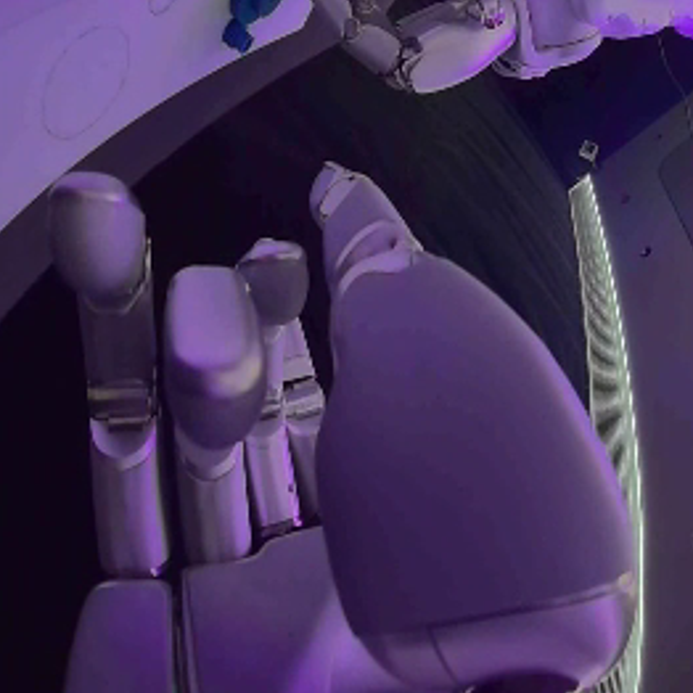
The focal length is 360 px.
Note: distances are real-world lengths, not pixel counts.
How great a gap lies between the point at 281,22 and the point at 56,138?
0.264 m

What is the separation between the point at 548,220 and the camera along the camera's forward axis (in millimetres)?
2227

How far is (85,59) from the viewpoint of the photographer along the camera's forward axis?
0.470ft

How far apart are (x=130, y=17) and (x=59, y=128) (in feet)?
0.225

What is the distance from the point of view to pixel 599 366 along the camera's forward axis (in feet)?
6.629

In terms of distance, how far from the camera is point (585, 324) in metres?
2.240

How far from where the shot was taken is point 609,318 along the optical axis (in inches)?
81.81

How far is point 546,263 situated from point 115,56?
2343 millimetres

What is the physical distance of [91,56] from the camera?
0.145 meters

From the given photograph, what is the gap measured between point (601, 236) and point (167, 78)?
124.19 inches

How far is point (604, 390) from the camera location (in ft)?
6.315

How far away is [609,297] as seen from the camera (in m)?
2.136

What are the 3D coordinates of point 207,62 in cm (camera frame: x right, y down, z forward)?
(-12.2, -19.4, 25.5)

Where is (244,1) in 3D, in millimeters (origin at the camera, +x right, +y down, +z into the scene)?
(-81, -209, 215)

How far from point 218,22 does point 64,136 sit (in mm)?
139

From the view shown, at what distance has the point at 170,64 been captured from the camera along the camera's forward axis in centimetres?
21.6

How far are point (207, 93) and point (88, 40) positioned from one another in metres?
0.199

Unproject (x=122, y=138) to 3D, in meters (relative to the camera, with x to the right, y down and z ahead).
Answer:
(-0.184, -0.131, 0.237)
